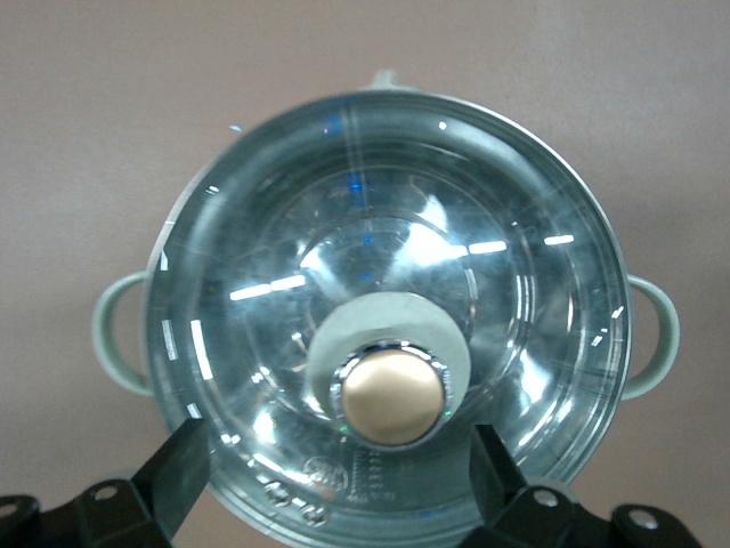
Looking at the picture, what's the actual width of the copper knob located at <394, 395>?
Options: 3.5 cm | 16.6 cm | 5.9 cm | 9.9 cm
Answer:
3.5 cm
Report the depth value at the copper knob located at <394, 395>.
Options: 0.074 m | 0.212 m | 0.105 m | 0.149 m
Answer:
0.149 m
